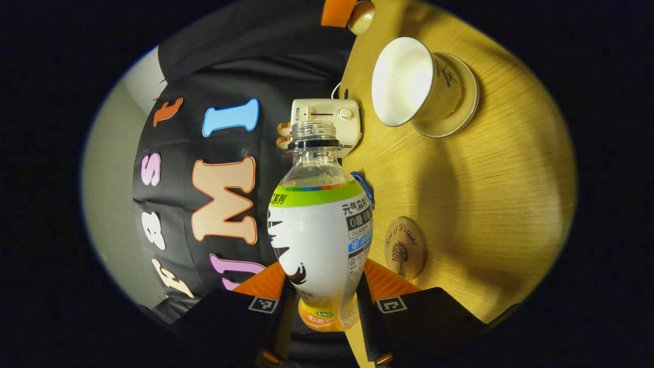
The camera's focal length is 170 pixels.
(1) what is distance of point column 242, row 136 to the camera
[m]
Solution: 0.633 m
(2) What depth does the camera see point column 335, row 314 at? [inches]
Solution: 3.6 in
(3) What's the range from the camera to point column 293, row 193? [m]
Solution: 0.079 m
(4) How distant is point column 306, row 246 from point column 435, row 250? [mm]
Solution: 159 mm
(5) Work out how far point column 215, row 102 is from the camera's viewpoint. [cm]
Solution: 60.6 cm
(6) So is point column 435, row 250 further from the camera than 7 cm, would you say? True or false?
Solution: true
